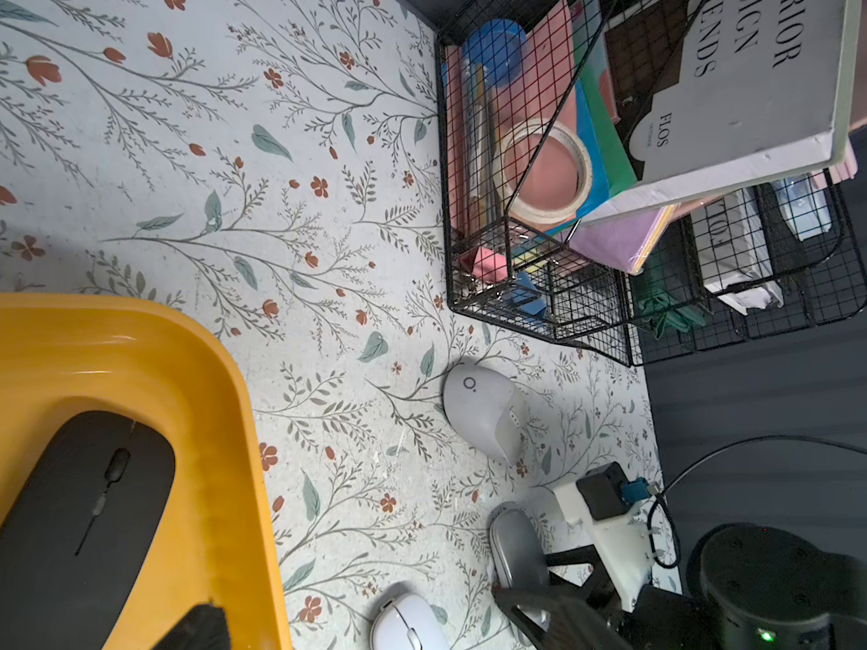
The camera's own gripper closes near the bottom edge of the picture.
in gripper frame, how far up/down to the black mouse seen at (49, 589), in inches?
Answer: 2.4 down
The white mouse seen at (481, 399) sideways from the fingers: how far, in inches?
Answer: 3.4 to the right
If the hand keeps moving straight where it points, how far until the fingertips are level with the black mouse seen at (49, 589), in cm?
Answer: 5.7
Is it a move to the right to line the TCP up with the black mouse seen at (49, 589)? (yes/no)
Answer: No.
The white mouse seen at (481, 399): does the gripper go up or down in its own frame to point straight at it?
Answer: down
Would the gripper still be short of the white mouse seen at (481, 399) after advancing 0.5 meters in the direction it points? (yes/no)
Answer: No.
